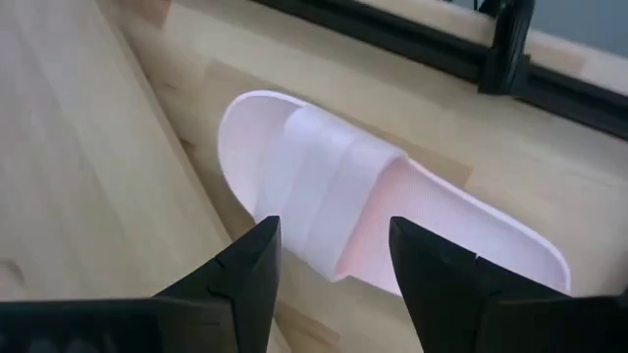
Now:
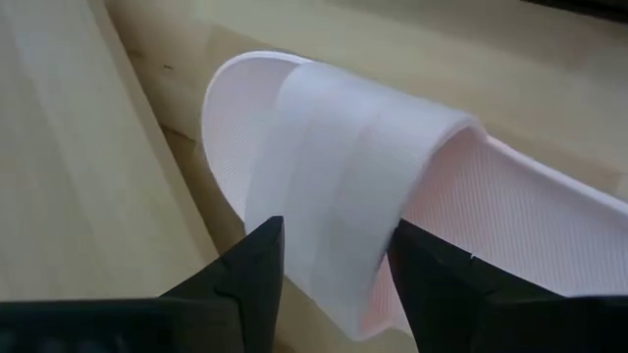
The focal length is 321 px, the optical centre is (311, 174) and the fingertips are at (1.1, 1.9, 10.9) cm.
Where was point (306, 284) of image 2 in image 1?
[300, 251]
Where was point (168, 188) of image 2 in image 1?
[190, 185]
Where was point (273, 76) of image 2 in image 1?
[275, 112]
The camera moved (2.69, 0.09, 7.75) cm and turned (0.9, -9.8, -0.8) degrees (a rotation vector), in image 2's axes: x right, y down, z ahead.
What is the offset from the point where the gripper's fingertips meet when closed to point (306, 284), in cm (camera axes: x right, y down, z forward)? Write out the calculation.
Same point in image 1: (300, 251)
Lens distortion: small
Without the rotation = (300, 251) rotated by (-0.9, 9.8, 0.8) degrees = (354, 257)
Disparity in x = 354 - 306 = 48 px
Pixels from centre = 354 - 311 = 43 px
Depth = (focal length * move right - pixels from centre * move ahead) / disparity = (321 * 2.69 - 43 * 7.75) / 48 = (863.49 - 333.25) / 48 = 530.24 / 48 = 11.0 cm
Right of the camera = (x - centre x) * depth / focal length = (306 - 311) * 11.0 / 321 = -0.2 cm
Down from the camera = (y - centre y) * depth / focal length = (284 - 174) * 11.0 / 321 = 3.8 cm
From the fingertips = (right, down, depth) - fingertips = (-0.2, 3.8, 11.0) - (1.1, 1.9, 10.9) = (-1.3, 1.9, 0.1) cm
Between the fingers? no
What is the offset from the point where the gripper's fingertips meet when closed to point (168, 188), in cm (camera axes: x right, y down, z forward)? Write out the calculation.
Same point in image 1: (190, 185)
Lens distortion: small
Without the rotation = (190, 185) rotated by (-0.9, 9.8, 0.8) degrees = (249, 188)
Disparity in x = 249 - 168 = 81 px
Pixels from centre = 249 - 311 = -62 px
Depth = (focal length * move right - pixels from centre * move ahead) / disparity = (321 * 2.69 - (-62) * 7.75) / 81 = (863.49 - (-480.5)) / 81 = 1343.99 / 81 = 16.6 cm
Right of the camera = (x - centre x) * depth / focal length = (168 - 311) * 16.6 / 321 = -7.4 cm
Down from the camera = (y - centre y) * depth / focal length = (188 - 174) * 16.6 / 321 = 0.7 cm
From the fingertips = (right, down, depth) - fingertips = (-7.4, 0.7, 16.6) - (1.1, 1.9, 10.9) = (-8.5, -1.2, 5.7) cm
Between the fingers? no
